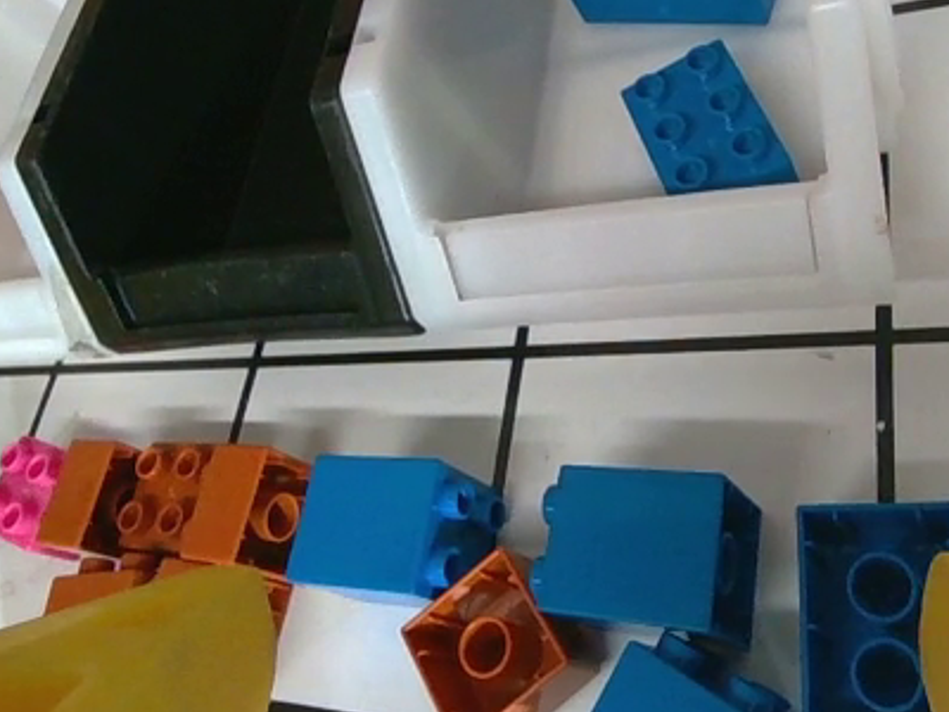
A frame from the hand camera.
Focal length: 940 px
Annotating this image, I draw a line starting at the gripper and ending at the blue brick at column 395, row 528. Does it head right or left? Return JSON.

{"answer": "left"}

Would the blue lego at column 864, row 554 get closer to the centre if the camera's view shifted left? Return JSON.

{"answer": "no"}

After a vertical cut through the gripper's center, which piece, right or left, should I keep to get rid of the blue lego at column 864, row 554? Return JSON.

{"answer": "left"}

